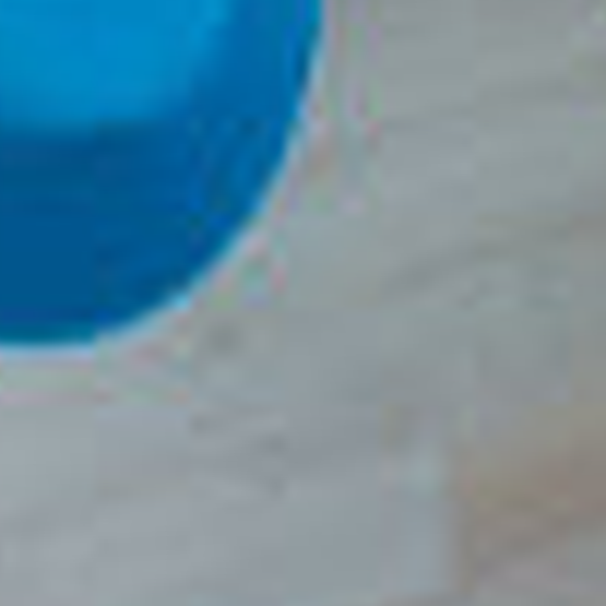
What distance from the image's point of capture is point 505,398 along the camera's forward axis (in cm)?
42.4

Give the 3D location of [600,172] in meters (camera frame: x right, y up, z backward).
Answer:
(0.083, 0.027, -0.407)

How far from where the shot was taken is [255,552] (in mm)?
428

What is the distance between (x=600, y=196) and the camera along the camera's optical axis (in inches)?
16.10

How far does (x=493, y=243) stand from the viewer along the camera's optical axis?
409 millimetres

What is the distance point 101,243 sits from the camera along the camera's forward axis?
365 mm

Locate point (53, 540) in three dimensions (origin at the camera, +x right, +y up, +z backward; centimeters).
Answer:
(-6.8, -4.9, -41.9)

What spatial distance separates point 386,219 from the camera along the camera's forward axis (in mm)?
403

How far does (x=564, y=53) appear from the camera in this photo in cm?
39.5

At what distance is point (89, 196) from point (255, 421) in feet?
0.24

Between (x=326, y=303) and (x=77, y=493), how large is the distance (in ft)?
0.26

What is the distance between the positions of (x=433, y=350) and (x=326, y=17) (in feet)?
0.26

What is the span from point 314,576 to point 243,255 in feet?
0.26

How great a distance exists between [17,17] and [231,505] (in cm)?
12.0

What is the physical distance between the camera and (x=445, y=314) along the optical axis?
414 mm

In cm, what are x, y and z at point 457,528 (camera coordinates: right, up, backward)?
(4.6, -5.0, -43.5)

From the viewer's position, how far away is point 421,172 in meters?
0.40

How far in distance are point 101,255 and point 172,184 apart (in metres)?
0.02
